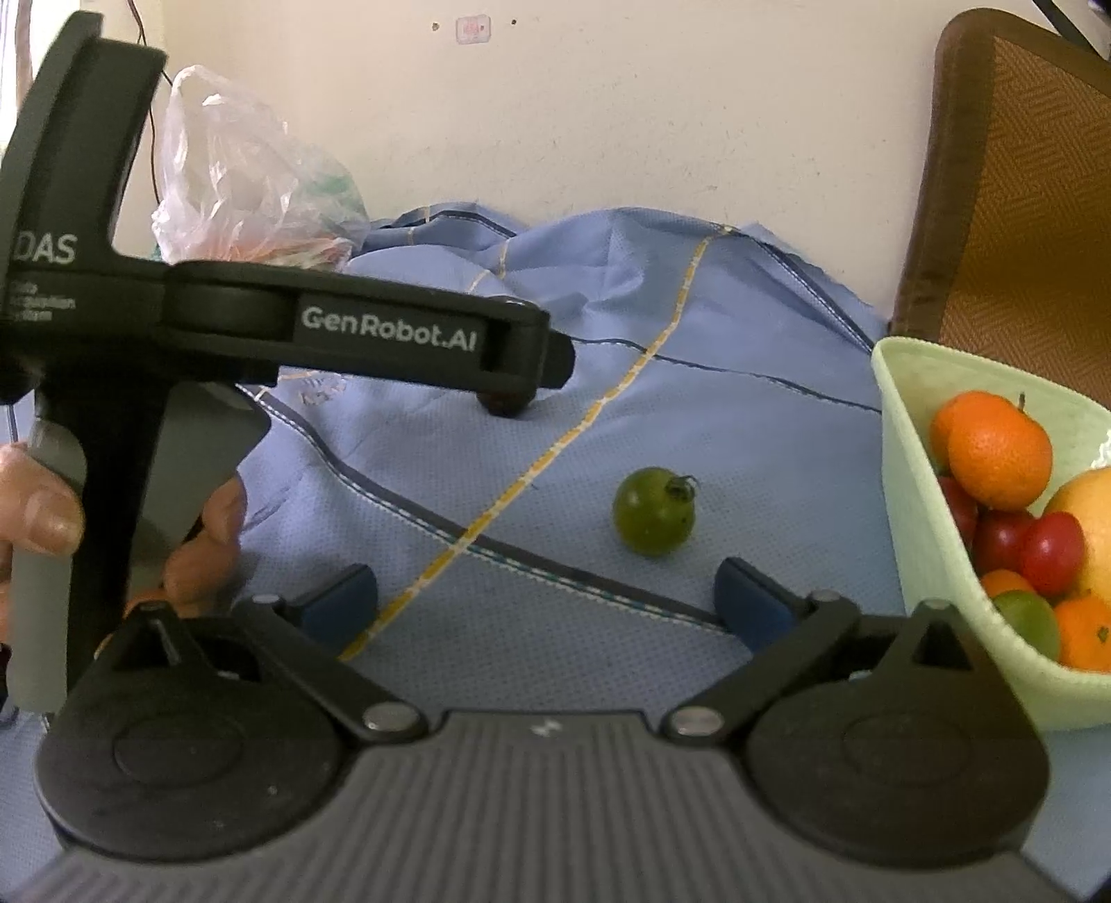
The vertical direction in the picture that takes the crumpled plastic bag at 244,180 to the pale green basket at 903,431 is down.
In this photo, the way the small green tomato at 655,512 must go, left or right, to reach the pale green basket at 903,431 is right.
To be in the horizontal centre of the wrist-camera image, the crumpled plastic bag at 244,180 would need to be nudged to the right.
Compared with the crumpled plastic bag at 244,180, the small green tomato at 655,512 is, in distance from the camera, closer.
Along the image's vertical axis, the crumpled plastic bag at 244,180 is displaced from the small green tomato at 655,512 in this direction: up.
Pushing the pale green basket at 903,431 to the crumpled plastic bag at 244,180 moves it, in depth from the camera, farther
